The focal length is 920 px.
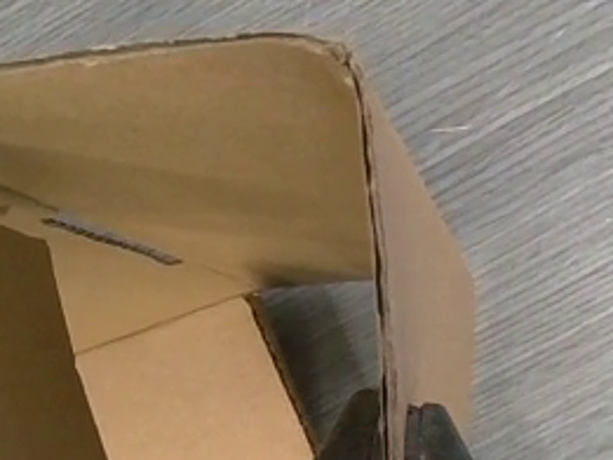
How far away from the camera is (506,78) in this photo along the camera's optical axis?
0.276 meters

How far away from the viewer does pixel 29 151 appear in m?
0.135

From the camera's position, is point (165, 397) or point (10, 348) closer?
point (10, 348)

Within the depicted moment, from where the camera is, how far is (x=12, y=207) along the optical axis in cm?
15.0

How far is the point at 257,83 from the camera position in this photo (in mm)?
123

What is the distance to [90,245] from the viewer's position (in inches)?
7.42

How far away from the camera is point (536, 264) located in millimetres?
269

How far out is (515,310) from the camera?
0.270 m

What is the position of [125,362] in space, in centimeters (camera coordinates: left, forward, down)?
(5.6, 29.5, 4.2)

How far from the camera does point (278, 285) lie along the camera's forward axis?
26.2 centimetres

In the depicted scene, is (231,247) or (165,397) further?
(165,397)

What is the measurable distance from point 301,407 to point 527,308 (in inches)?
2.95

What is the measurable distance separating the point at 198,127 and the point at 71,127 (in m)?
0.017

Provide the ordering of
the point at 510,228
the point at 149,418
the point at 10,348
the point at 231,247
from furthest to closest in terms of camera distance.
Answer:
the point at 149,418 > the point at 510,228 > the point at 231,247 > the point at 10,348

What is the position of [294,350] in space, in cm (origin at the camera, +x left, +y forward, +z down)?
(0.3, 28.3, 3.7)

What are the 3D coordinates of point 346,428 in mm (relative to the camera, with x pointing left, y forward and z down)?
(-6, 126, 28)

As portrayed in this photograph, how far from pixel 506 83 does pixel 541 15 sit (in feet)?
0.075

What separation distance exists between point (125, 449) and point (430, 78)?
0.494 ft

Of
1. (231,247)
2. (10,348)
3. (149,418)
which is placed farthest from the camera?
(149,418)

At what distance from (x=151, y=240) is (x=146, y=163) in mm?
54

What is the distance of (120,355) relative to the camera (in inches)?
11.61
